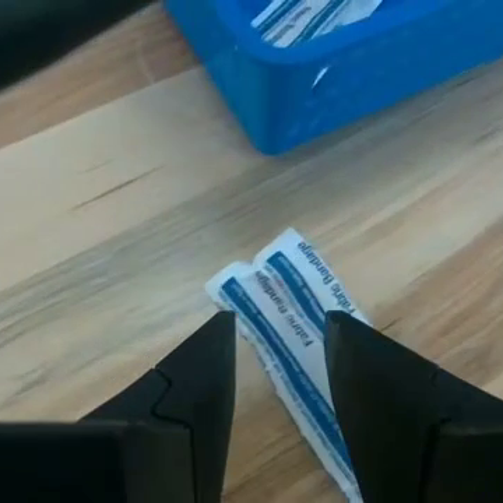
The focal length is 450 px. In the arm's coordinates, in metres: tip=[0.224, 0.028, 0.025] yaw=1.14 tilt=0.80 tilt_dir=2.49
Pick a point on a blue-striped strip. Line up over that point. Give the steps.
Blue-striped strip: at (309, 393)
Where the gripper would land: (266, 350)
Offset right in the image ≈ 0.012 m
Offset up in the image ≈ -0.011 m
Image right, in the arm's axes = (cos(yaw), sin(yaw)) = (cos(1.14), sin(1.14)) = (0.418, 0.909)
Image up, in the arm's axes = (-sin(yaw), cos(yaw)) = (-0.909, 0.418)
Move = offset right × image right + offset up × image up = 0.012 × (0.418, 0.909) + (-0.011) × (-0.909, 0.418) = (0.015, 0.006) m
New position = tip + move = (0.224, 0.028) + (0.015, 0.006) = (0.239, 0.034) m
Distance to move = √(0.015² + 0.006²) = 0.016 m
Lined up already (within 0.02 m)? 0.016 < 0.02, so yes
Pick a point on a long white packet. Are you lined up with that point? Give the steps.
Long white packet: at (281, 291)
Where the gripper would land: (266, 350)
Offset right in the image ≈ 0.004 m
Offset up in the image ≈ 0.017 m
Image right, in the arm's axes = (cos(yaw), sin(yaw)) = (cos(1.14), sin(1.14)) = (0.418, 0.909)
Image up, in the arm's axes = (-sin(yaw), cos(yaw)) = (-0.909, 0.418)
Move = offset right × image right + offset up × image up = 0.004 × (0.418, 0.909) + 0.017 × (-0.909, 0.418) = (-0.014, 0.011) m
New position = tip + move = (0.224, 0.028) + (-0.014, 0.011) = (0.210, 0.039) m
Distance to move = √((-0.014)² + 0.011²) = 0.018 m
Lined up (within 0.02 m)? 0.018 < 0.02, so yes
